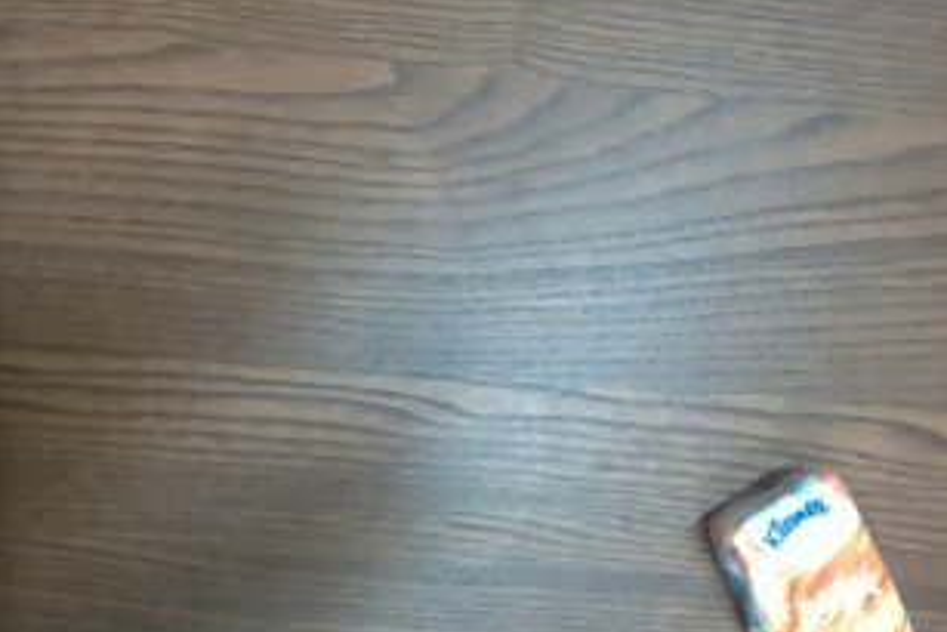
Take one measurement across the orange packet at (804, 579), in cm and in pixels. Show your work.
Physical size ≈ 5.4 cm
Endpoints: (740, 611), (870, 547)
Apparent size = √((870 − 740)² + (611 − 547)²) = 145 px
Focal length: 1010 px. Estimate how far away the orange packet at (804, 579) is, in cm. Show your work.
Distance = focal length × physical size ÷ apparent size = 1010 × 5.4 ÷ 145 = 37.6 cm
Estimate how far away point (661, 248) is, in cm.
40.3
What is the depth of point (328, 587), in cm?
39.0
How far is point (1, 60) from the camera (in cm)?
38.1
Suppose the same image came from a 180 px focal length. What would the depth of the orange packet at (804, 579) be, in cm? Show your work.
Distance = focal length × physical size ÷ apparent size = 180 × 5.4 ÷ 145 = 6.7 cm
